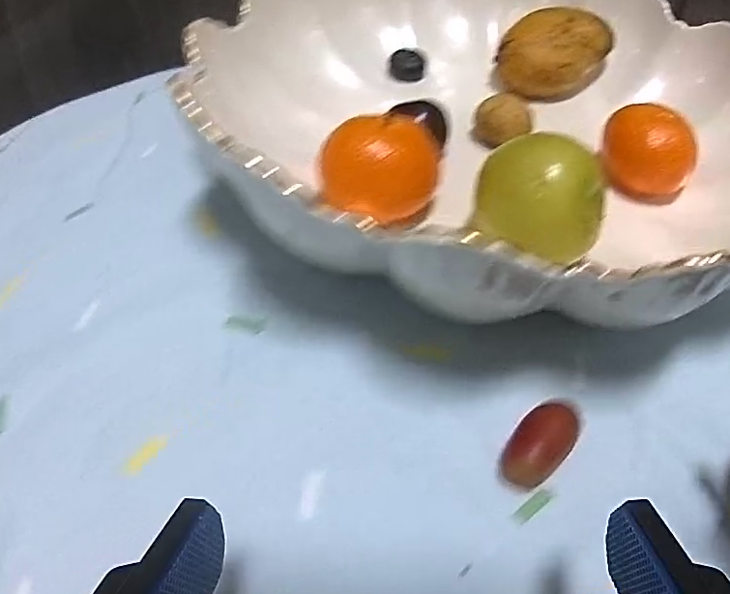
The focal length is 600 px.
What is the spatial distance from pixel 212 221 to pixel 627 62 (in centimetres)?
24.8

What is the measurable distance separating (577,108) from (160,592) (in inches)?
11.99

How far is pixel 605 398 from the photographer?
0.182 meters

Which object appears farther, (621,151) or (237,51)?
(237,51)

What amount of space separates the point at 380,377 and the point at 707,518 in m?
0.114

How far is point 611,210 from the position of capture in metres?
0.240

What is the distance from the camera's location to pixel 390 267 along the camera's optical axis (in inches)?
6.49

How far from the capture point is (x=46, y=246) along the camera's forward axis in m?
0.243

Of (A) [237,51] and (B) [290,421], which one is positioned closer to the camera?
(B) [290,421]

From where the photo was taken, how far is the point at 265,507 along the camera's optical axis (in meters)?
0.161

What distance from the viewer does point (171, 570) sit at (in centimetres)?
8.8

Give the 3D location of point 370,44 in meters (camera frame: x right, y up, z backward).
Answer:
(0.001, 0.144, -0.317)

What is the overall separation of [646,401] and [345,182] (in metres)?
0.131

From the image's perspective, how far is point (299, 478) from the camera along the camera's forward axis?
0.550 ft

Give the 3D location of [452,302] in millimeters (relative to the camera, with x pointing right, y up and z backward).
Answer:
(24, -1, -163)

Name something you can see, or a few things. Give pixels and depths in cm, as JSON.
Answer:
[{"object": "bowl", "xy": [634, 297], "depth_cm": 14.7}, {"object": "tomato", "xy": [540, 444], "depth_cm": 15.9}]

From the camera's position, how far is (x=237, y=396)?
0.618 feet

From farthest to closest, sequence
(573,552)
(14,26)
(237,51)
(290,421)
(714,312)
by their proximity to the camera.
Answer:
1. (14,26)
2. (237,51)
3. (714,312)
4. (290,421)
5. (573,552)
